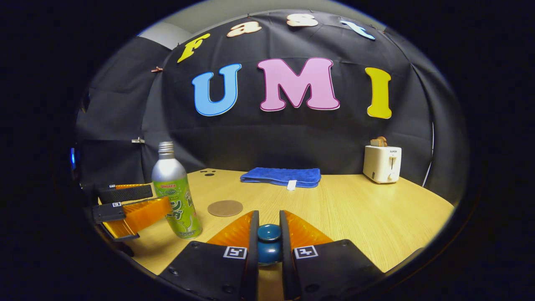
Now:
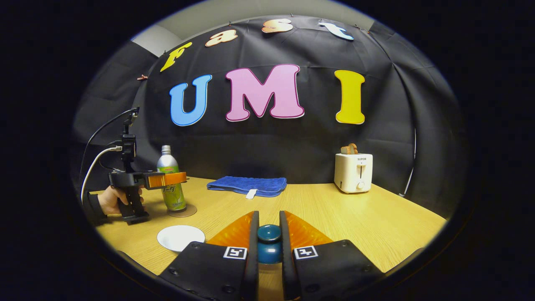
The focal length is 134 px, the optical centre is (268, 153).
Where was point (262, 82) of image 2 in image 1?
[297, 74]
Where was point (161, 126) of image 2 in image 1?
[182, 117]
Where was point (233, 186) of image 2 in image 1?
[270, 177]
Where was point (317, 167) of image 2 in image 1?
[348, 158]
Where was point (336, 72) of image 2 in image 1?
[366, 69]
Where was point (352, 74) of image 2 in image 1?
[380, 71]
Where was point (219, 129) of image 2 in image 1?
[252, 119]
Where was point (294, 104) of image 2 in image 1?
[330, 97]
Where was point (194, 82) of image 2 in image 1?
[221, 71]
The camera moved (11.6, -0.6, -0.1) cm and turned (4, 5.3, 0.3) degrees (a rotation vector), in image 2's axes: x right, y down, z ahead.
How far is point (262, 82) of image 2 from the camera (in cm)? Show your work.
Same point in image 1: (297, 74)
Lens distortion: too large to triangulate
Depth ≈ 57.2 cm
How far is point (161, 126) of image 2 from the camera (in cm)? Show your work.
Same point in image 1: (182, 117)
Lens distortion: too large to triangulate
Depth ≈ 70.1 cm
